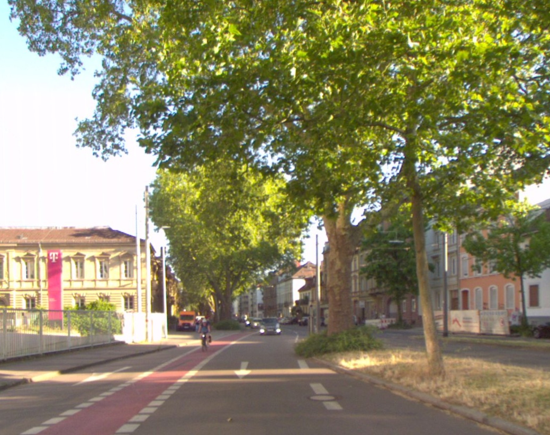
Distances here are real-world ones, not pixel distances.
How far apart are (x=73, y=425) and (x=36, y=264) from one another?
5102 cm

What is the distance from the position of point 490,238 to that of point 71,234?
43952 mm

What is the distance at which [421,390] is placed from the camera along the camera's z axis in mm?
8941

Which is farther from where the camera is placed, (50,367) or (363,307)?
(363,307)

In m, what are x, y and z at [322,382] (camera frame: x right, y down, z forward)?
(1.13, 4.01, 11.30)

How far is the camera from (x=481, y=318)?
3744 centimetres

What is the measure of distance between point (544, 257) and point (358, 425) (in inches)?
1246

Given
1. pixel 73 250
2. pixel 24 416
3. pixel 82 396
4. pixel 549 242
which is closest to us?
pixel 24 416

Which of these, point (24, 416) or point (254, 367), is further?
point (254, 367)

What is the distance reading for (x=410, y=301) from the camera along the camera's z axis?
62.1 m

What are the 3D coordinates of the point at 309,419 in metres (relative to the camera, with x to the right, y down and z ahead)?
(0.55, 3.20, 7.25)

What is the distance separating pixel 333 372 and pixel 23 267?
49.2 m

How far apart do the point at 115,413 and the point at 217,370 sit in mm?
6832

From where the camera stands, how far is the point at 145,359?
66.0 ft

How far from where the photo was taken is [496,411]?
6.84 meters

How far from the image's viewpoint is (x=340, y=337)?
17.5 meters

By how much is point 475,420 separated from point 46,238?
55.7 metres

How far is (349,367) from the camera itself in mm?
13077

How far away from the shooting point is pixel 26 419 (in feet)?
25.1

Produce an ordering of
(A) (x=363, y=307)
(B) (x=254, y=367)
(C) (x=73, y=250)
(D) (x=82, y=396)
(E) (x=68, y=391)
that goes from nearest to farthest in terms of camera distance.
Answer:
1. (D) (x=82, y=396)
2. (E) (x=68, y=391)
3. (B) (x=254, y=367)
4. (C) (x=73, y=250)
5. (A) (x=363, y=307)

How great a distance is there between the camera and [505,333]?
114ft

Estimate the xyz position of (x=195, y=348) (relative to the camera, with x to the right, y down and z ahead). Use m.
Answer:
(-4.66, 7.47, 26.53)

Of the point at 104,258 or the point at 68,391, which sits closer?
the point at 68,391
